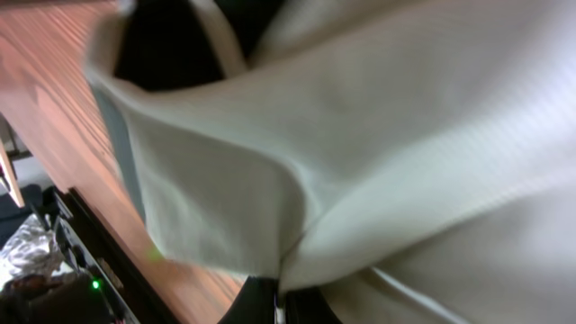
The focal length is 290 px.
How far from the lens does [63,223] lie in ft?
1.161

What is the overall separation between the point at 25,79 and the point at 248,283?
1.445 ft

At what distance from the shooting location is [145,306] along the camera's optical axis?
0.288 meters

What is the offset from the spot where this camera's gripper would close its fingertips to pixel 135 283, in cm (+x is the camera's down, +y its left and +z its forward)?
(9.3, 15.6, 20.7)

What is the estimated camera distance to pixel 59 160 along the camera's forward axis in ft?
1.232

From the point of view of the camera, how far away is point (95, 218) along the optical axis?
0.347m

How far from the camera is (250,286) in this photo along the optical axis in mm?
70

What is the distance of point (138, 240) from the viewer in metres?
0.282

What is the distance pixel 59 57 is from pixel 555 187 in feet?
1.141

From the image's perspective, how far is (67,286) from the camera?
11.60 inches

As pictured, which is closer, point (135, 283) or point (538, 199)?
point (538, 199)

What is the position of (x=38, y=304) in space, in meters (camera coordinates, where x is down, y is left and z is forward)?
(0.136, 0.233, 0.273)

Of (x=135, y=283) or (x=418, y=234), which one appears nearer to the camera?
(x=418, y=234)

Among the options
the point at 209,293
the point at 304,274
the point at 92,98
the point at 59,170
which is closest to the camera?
the point at 304,274

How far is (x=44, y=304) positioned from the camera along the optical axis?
0.274 meters

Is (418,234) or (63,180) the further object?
(63,180)

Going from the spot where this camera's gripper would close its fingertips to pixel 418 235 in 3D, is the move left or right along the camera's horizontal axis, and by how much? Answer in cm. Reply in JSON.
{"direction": "right", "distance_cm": 4.7}

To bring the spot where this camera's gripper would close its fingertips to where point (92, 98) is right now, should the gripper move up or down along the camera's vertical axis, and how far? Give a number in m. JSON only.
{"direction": "up", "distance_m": 0.087}

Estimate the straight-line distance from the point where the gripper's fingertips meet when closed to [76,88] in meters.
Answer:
0.268

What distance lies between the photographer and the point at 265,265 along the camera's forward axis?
0.091 meters

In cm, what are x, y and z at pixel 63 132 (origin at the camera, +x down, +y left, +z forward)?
(-3.2, 25.0, 32.6)

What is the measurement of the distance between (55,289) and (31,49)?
0.817ft

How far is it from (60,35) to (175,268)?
8.66 inches

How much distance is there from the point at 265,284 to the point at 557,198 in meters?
0.084

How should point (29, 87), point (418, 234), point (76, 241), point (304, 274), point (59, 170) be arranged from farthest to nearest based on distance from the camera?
point (59, 170), point (29, 87), point (76, 241), point (418, 234), point (304, 274)

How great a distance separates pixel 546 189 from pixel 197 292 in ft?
0.762

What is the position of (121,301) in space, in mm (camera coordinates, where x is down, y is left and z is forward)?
(139, 163, 288)
